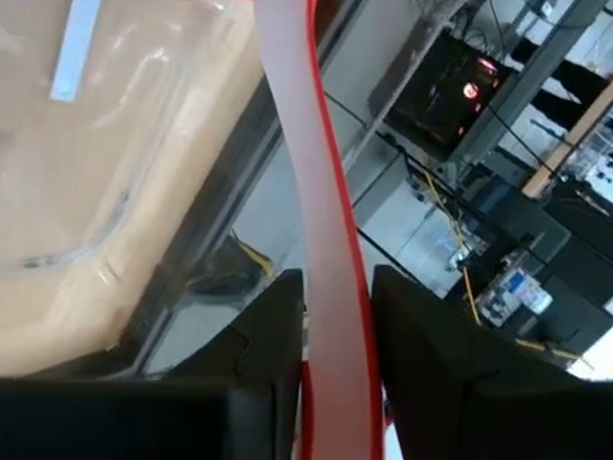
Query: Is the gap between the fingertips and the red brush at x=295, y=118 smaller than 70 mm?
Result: yes
